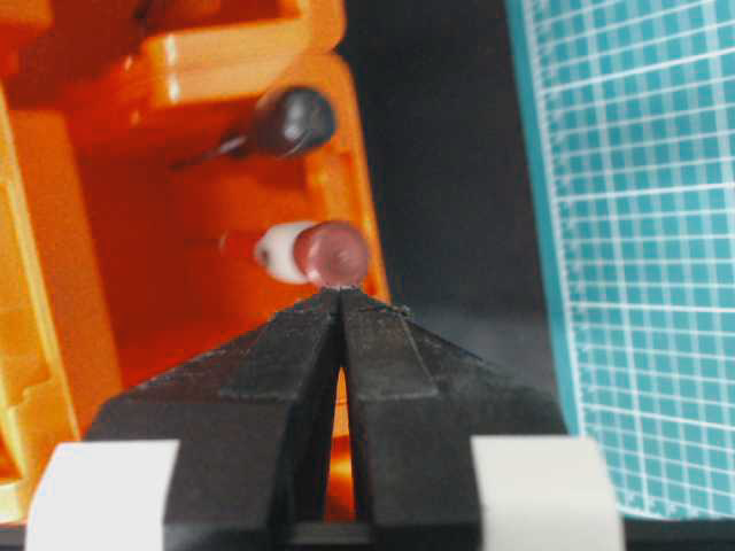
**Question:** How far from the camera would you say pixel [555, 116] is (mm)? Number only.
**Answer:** 333

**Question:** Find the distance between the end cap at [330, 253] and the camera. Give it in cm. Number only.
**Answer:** 18.9

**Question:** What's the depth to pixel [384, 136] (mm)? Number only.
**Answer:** 418

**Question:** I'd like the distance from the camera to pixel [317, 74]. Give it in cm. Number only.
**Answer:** 21.6

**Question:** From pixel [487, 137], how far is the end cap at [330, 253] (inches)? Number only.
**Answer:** 7.8

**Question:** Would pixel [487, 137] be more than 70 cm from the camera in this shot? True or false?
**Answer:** False

